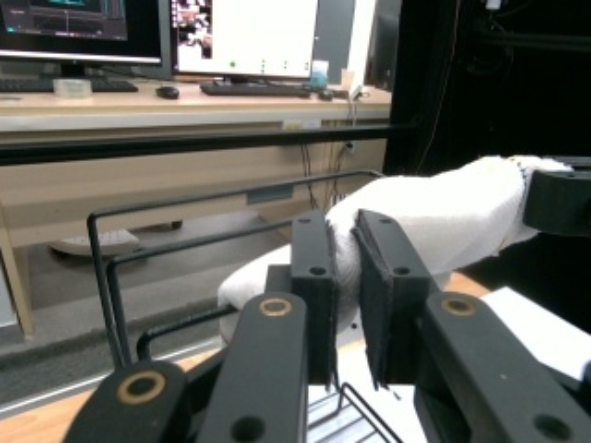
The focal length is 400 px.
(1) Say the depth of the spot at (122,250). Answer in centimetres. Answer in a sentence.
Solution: The range from the camera to the spot at (122,250) is 171.2cm.
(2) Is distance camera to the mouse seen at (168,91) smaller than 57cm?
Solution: no
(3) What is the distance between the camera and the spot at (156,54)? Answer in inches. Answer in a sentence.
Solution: The spot at (156,54) sits 60.3in from the camera.
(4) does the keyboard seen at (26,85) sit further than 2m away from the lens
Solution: no
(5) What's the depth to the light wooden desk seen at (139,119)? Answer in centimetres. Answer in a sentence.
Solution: Seen from the camera, the light wooden desk seen at (139,119) lies at a depth of 119.8cm.
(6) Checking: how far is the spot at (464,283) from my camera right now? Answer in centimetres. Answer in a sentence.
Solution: From the viewpoint of this photo, the spot at (464,283) is 68.7cm away.
